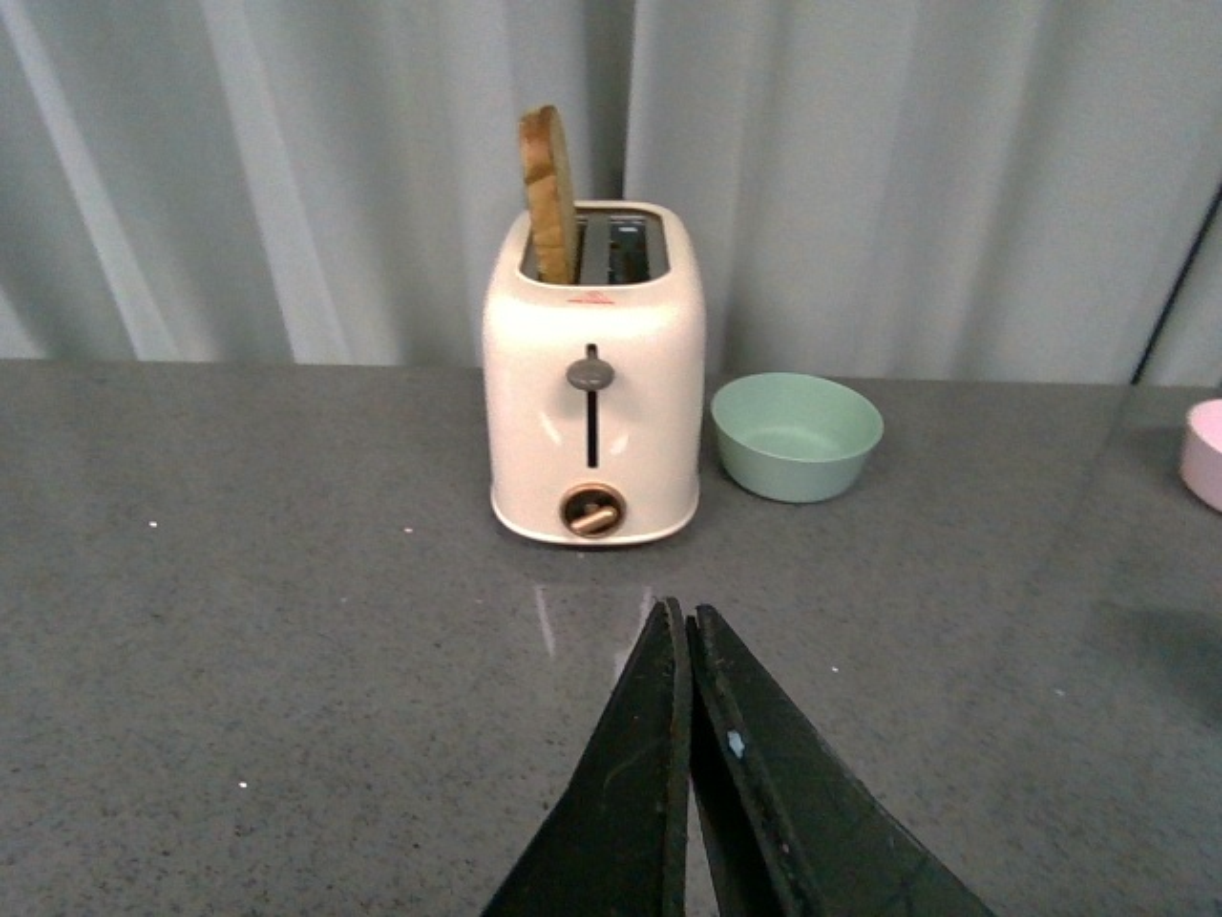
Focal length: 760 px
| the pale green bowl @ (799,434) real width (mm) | 115 |
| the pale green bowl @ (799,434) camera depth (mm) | 601 |
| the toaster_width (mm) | 121 |
